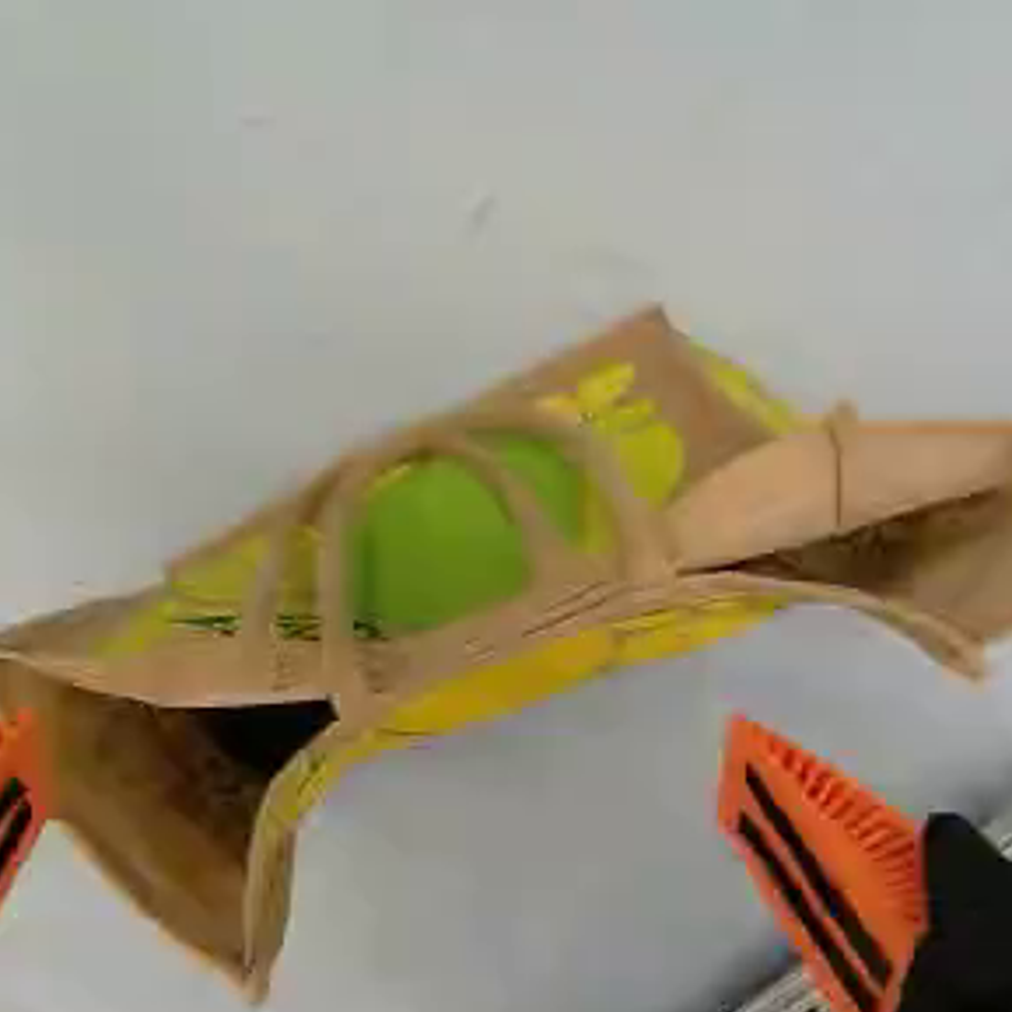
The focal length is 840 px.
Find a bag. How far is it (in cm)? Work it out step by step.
Location: (614, 509)
Edges: (71, 827), (965, 423)
Span in the image = √((965 − 71)² + (827 − 423)²) = 981 px
True span ≈ 39.4 cm
Distance from the camera = focal length × true span / span in the image = 840 × 39.4 / 981 = 33.7 cm
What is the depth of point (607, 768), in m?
0.66
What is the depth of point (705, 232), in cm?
56.4
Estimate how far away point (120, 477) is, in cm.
65.5
